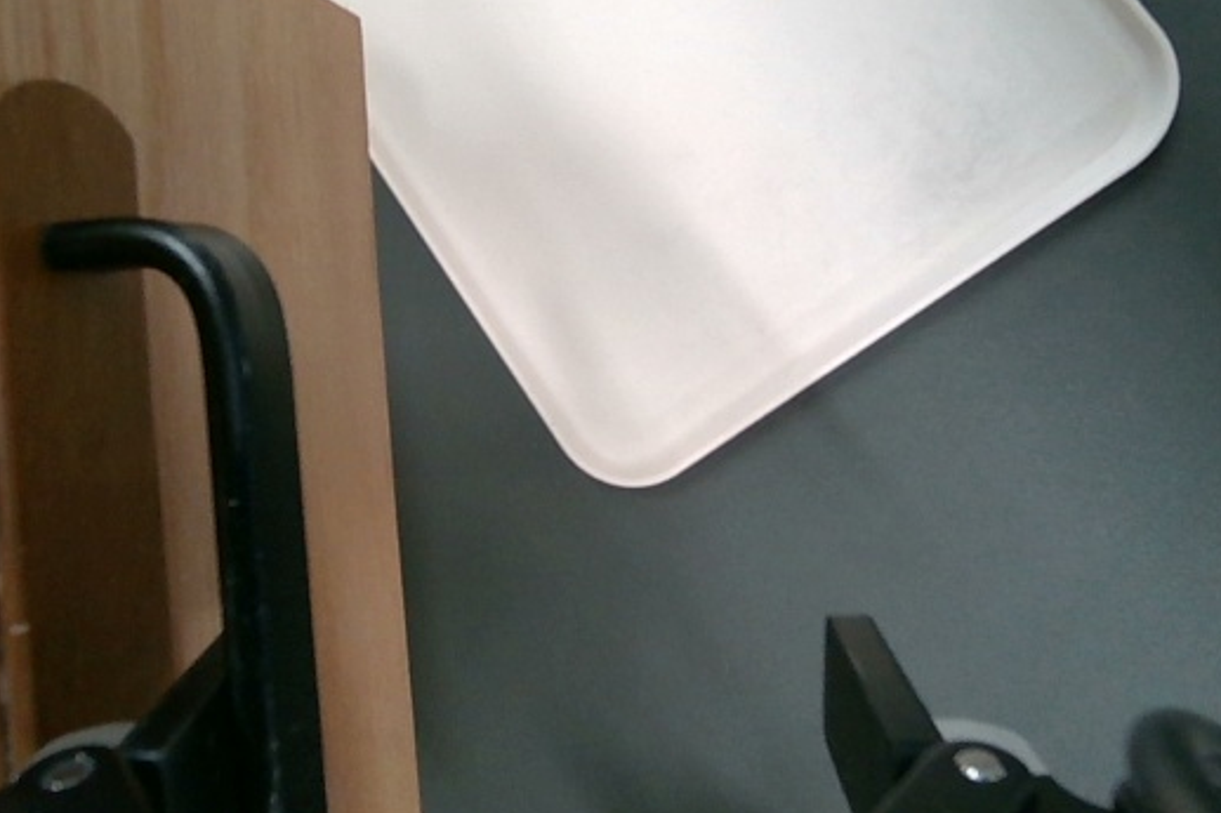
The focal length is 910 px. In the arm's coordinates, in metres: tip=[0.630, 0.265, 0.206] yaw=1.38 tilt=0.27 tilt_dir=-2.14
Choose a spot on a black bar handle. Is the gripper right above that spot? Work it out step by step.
Black bar handle: at (253, 460)
Spot straight below the gripper: (723, 431)
Offset right in the image ≈ -0.027 m
Offset up in the image ≈ 0.035 m (as if seen from straight overhead; perspective puts the point's pixel below the landing spot)
Image right, in the arm's axes = (cos(yaw), sin(yaw)) = (cos(1.38), sin(1.38)) = (0.190, 0.982)
Image up, in the arm's axes = (-sin(yaw), cos(yaw)) = (-0.982, 0.190)
Move = offset right · image right + offset up · image up = -0.027 · (0.190, 0.982) + 0.035 · (-0.982, 0.190) = (-0.040, -0.020) m
Target = tip + move = (0.630, 0.265) + (-0.040, -0.020) = (0.590, 0.245) m
Distance to move = √((-0.040)² + (-0.020)²) = 0.045 m
Lined up (within 0.02 m)? 0.045 ≥ 0.02, so no
